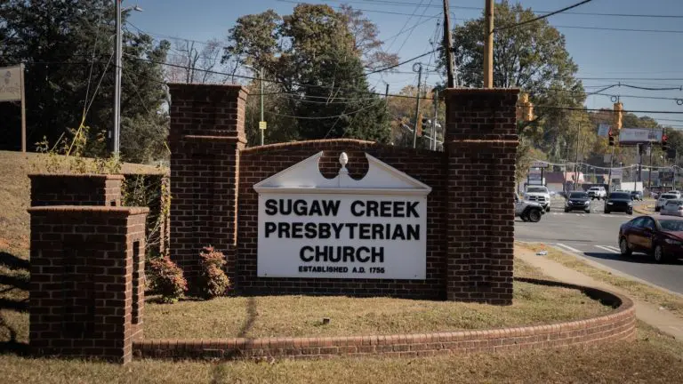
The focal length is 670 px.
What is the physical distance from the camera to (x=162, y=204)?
11.0 m

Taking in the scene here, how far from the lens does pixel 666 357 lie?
25.7ft

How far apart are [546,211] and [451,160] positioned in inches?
1803

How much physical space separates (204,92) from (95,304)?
3972 mm

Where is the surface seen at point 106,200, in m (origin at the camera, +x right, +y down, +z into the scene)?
(-2.94, 0.11, 8.39)

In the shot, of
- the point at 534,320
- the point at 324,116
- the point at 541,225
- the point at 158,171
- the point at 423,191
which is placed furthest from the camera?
the point at 324,116

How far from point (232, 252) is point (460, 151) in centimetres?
354

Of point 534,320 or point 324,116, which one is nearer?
point 534,320

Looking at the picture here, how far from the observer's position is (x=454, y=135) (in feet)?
31.4

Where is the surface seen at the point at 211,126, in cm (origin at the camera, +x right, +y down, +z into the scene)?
(-185, -93, 951)

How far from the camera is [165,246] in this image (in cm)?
1204

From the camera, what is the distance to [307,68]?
51.4 m

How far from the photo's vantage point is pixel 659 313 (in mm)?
11836

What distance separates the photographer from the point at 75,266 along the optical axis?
6473mm

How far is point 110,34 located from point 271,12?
18.0m

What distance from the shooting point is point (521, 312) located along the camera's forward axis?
8656mm

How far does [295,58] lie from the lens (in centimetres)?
5266

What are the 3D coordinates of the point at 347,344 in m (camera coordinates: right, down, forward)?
(0.06, 1.55, 6.81)

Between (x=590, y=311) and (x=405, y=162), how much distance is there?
10.8 ft

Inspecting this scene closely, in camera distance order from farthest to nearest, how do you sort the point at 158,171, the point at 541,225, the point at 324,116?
the point at 324,116 → the point at 541,225 → the point at 158,171

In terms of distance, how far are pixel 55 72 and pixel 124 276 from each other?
1375 inches

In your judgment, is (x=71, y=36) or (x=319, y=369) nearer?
(x=319, y=369)

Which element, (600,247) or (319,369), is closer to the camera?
(319,369)
